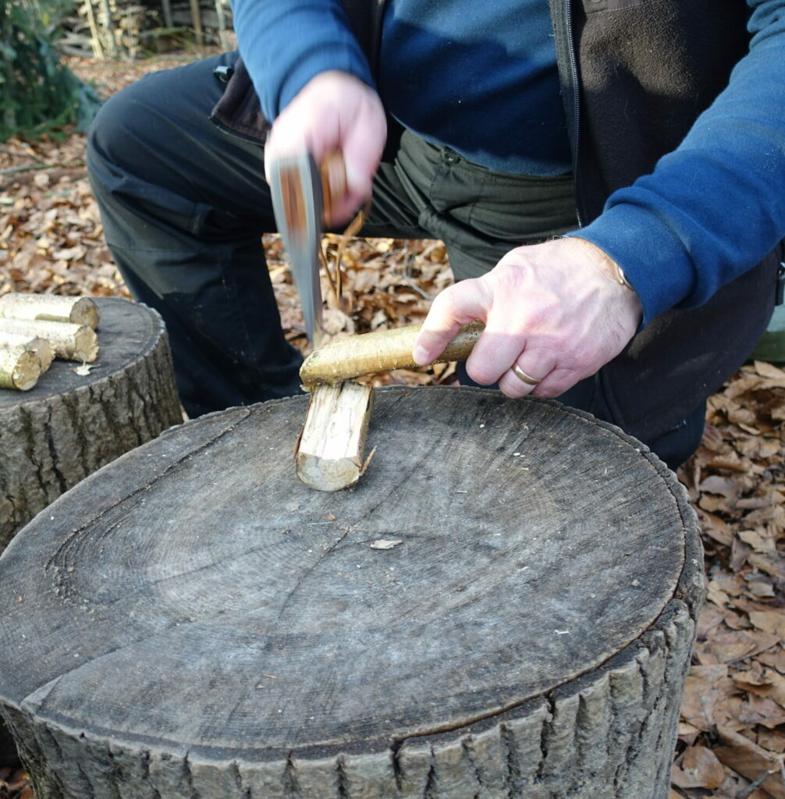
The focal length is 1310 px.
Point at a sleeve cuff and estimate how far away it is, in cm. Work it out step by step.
Pixel: (644, 256)
Edge pixels: (605, 211), (682, 299)
Apparent span = √((682 − 605)² + (299 − 211)²) = 117 px
Physical span ≈ 6.9 cm
Depth = focal length × physical span ÷ apparent span = 1310 × 6.9 ÷ 117 = 77.3 cm
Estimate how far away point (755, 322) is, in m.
1.01
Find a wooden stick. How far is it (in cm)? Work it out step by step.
Pixel: (378, 354)
Edge pixels: (300, 368), (484, 328)
Apparent span = √((484 − 300)² + (368 − 328)²) = 188 px
Physical span ≈ 12.1 cm
Depth = focal length × physical span ÷ apparent span = 1310 × 12.1 ÷ 188 = 84.3 cm
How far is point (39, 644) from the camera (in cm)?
68.6
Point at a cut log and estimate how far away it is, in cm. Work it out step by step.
Pixel: (334, 436)
Edge pixels: (320, 491), (349, 380)
Apparent span = √((349 − 320)² + (491 − 380)²) = 115 px
Physical span ≈ 7.1 cm
Depth = focal length × physical span ÷ apparent span = 1310 × 7.1 ÷ 115 = 80.9 cm
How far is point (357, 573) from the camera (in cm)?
72.2
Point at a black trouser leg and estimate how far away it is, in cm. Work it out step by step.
Pixel: (193, 235)
Edge pixels: (144, 78), (247, 401)
Apparent span = √((247 − 144)² + (401 − 78)²) = 339 px
Physical span ≈ 30.4 cm
Depth = focal length × physical span ÷ apparent span = 1310 × 30.4 ÷ 339 = 117.5 cm
